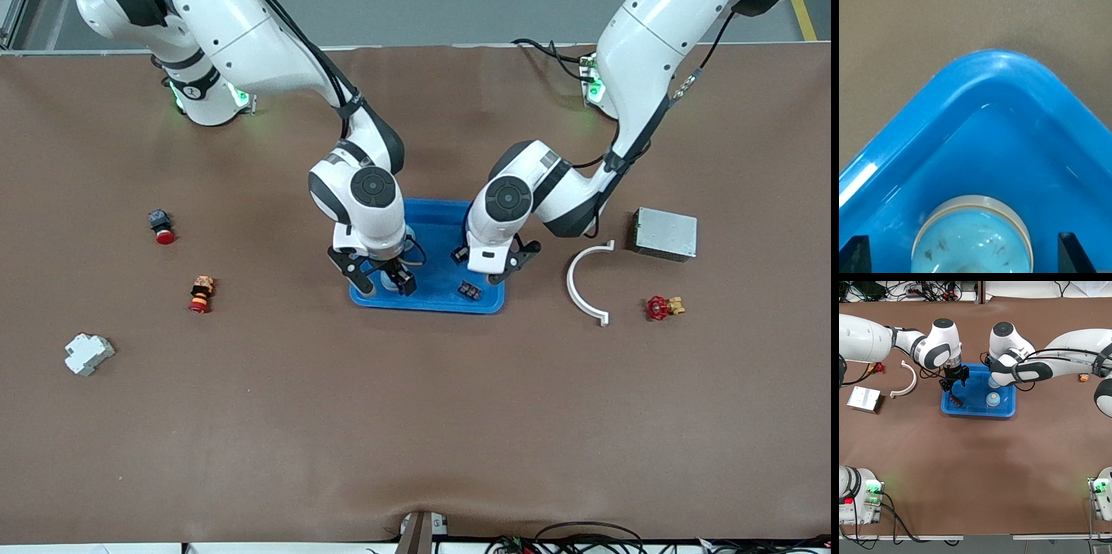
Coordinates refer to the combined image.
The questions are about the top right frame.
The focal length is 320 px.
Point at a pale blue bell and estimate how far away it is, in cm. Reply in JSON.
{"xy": [972, 257], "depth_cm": 14.2}
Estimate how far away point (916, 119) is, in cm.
13.9
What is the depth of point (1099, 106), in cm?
17.3
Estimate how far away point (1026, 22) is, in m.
0.171
